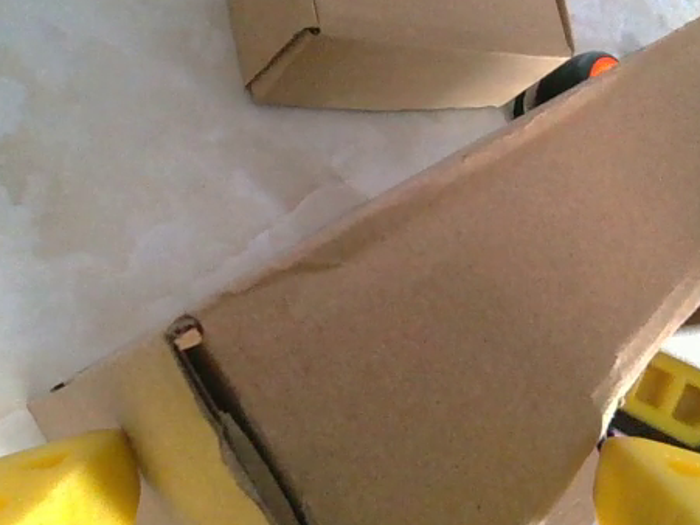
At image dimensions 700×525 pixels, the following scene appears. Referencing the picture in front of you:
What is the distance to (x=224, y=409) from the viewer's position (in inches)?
2.91

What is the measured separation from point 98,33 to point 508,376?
190mm

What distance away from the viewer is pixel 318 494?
7.4 centimetres

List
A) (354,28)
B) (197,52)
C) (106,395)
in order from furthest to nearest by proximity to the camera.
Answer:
(197,52), (354,28), (106,395)

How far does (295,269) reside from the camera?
79 mm

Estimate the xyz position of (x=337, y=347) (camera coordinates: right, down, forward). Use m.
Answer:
(-0.002, 0.011, 0.081)

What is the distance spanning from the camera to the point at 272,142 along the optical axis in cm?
24.3

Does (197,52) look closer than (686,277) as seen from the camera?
No

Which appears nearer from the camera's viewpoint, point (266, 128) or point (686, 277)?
point (686, 277)

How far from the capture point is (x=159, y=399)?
7.9 centimetres

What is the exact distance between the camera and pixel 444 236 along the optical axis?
94mm

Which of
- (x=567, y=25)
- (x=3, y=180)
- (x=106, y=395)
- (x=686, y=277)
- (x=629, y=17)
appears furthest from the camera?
(x=629, y=17)

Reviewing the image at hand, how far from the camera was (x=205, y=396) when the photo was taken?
0.242 ft

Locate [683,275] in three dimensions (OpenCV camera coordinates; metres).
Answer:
(0.068, 0.003, 0.123)

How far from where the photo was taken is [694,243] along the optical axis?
128 millimetres

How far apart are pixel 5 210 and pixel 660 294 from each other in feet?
0.594

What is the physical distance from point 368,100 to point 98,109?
11.0 centimetres

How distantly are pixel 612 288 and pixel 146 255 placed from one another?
6.02 inches

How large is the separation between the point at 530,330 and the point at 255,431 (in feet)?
0.158

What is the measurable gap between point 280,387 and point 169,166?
0.160m

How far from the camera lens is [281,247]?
0.781 ft

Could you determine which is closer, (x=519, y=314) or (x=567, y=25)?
(x=519, y=314)

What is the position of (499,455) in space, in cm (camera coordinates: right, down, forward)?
(2.1, 2.8, 8.8)
